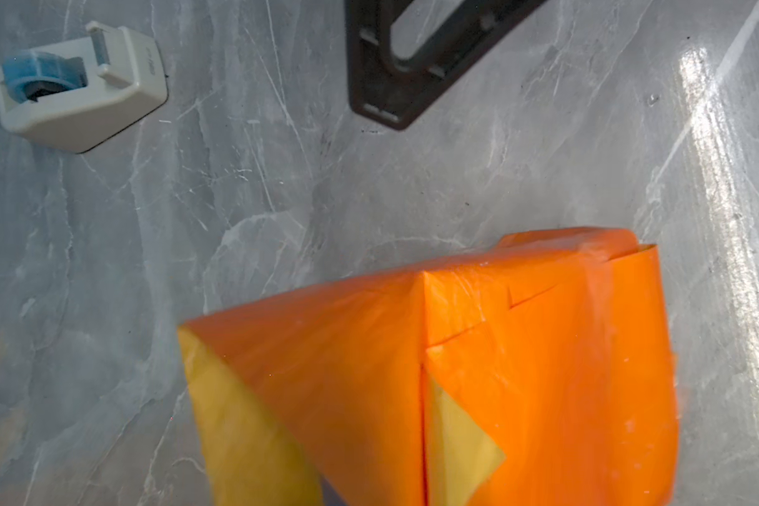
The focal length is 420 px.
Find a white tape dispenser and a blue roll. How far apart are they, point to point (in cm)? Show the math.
White tape dispenser: pixel (75, 89), depth ≈ 31.1 cm
Blue roll: pixel (38, 74), depth ≈ 29.9 cm
Offset in the image plane ≈ 1.7 cm
Depth offset = 31.1 - 29.9 = 1.2 cm
Distance = sqrt(offset in the image plane^2 + depth offset^2) = sqrt(1.7^2 + 1.2^2) = 2.1 cm
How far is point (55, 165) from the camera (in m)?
0.37
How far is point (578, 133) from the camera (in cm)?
25.1
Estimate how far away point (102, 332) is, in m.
0.36
